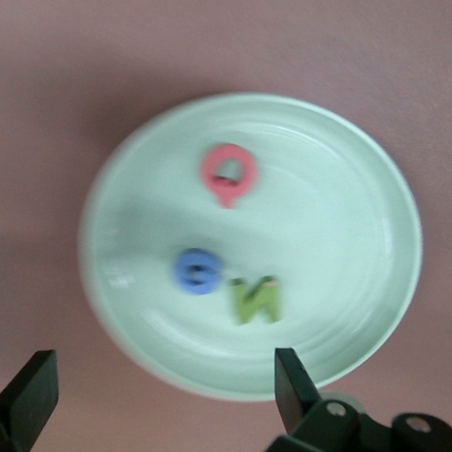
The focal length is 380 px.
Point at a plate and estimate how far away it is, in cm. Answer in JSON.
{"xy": [365, 187], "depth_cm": 22.1}
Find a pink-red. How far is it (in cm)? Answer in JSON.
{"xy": [227, 173], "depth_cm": 23.1}
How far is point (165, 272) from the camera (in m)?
0.26
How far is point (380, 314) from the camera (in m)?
0.23
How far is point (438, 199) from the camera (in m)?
0.23
